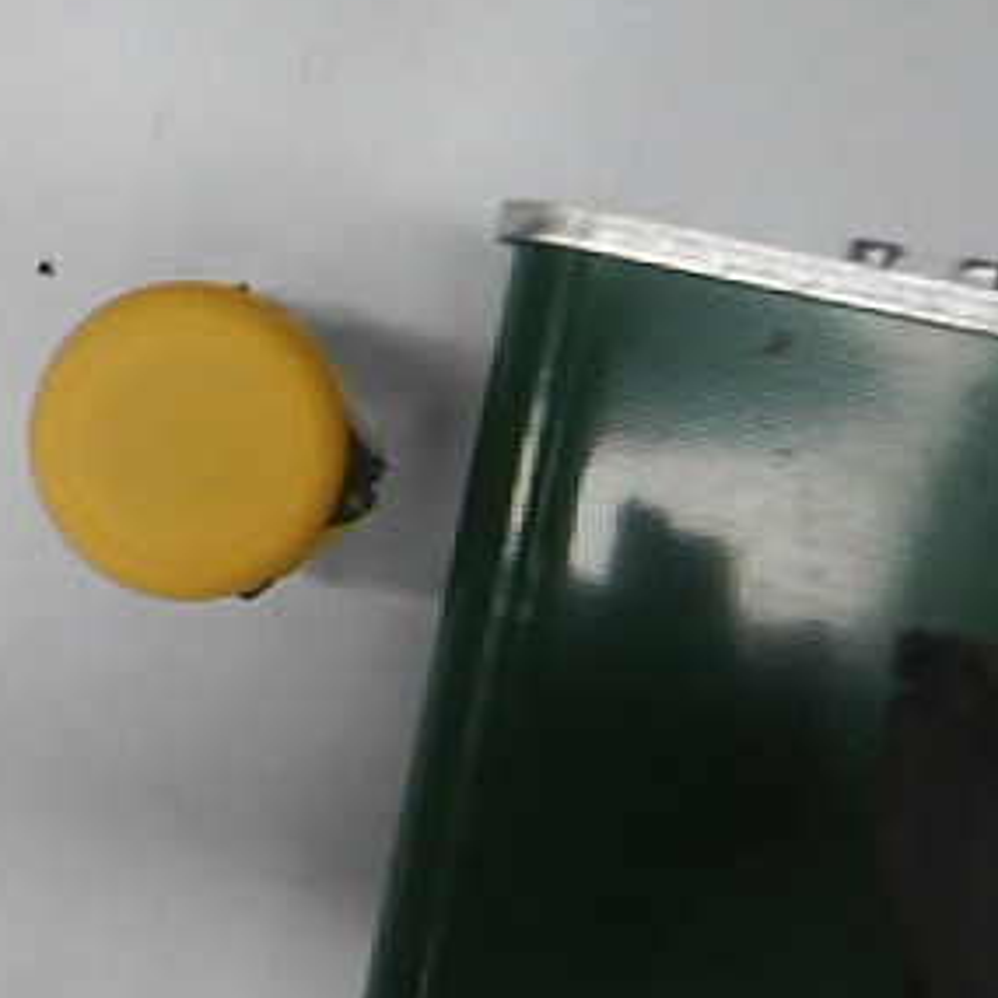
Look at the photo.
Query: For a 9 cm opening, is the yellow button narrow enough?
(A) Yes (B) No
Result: A
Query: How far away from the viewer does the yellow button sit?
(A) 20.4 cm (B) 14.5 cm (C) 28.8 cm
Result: A
